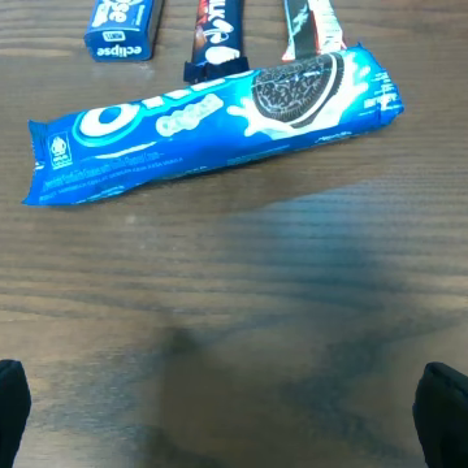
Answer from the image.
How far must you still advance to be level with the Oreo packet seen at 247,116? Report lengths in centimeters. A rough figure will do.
about 13 cm
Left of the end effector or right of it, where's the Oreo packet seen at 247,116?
right
